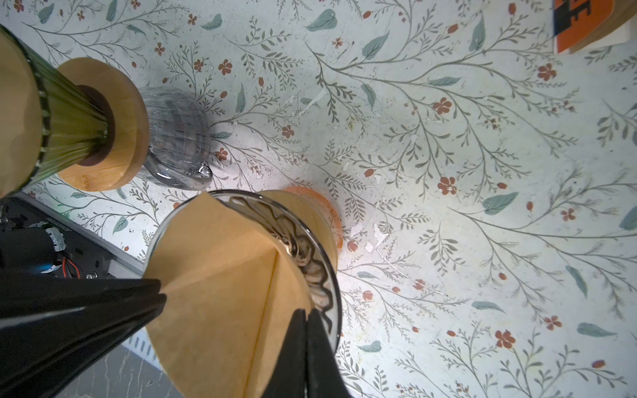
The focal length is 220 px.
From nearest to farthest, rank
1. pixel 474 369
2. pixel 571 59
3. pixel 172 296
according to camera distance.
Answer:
pixel 172 296 < pixel 571 59 < pixel 474 369

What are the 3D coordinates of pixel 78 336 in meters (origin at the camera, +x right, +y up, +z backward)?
(-0.079, -0.046, -0.077)

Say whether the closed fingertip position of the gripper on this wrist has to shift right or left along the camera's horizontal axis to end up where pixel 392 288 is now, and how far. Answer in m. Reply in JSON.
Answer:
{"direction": "right", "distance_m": 0.097}

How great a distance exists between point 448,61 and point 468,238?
6.69 inches

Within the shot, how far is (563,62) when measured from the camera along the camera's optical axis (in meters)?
0.204

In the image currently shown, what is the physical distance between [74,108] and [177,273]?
12.5cm

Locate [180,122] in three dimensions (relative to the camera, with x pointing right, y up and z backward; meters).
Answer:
(-0.131, 0.069, -0.233)

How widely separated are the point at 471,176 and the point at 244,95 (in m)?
0.261

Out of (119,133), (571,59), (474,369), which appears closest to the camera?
(119,133)

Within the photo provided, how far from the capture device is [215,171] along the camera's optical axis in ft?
0.924

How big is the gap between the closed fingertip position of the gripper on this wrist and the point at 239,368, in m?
0.056

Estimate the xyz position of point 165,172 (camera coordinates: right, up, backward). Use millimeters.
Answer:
(-126, 18, -199)

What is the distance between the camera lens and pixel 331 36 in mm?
240

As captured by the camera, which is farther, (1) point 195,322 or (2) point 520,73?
(2) point 520,73

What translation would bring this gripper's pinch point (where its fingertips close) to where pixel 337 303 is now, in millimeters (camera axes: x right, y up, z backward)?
(15, 4, -6)

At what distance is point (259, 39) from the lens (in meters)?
0.255

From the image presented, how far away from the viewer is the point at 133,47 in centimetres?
28.7

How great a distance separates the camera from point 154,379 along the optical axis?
32.8 cm

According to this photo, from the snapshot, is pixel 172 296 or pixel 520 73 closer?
pixel 172 296

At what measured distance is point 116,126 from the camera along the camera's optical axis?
17.6cm

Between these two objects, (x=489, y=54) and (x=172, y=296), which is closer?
(x=172, y=296)

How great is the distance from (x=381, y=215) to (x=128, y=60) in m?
0.368

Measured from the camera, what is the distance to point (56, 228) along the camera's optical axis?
1.081ft

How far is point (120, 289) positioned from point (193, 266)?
33mm

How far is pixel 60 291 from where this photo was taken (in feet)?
0.267

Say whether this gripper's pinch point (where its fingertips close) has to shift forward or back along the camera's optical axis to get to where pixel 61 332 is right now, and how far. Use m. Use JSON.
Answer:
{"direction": "back", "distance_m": 0.020}

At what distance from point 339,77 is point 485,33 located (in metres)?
0.142
